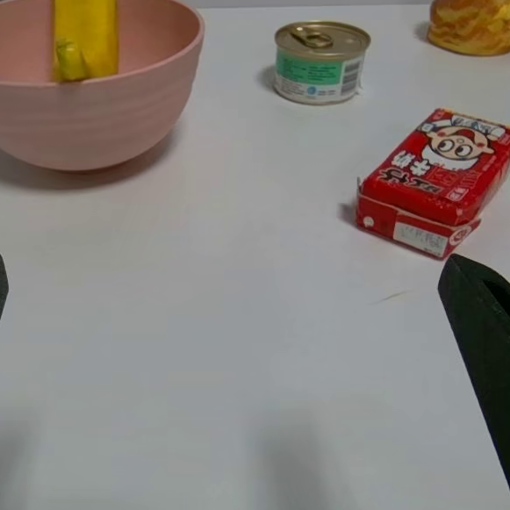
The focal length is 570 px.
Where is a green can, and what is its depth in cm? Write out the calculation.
Pixel: (321, 46)
Opposite edges: (277, 61), (363, 63)
Apparent size = sqrt((363 - 277)^2 + (63 - 61)^2) = 86 px
Physical size: about 5.8 cm
Depth = focal length * physical size / apparent size = 570 * 5.8 / 86 = 38.4 cm
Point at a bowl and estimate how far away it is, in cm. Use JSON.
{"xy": [80, 125], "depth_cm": 29.7}
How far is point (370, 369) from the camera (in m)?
0.235
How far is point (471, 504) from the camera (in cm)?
19.2
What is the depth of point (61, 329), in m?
0.257
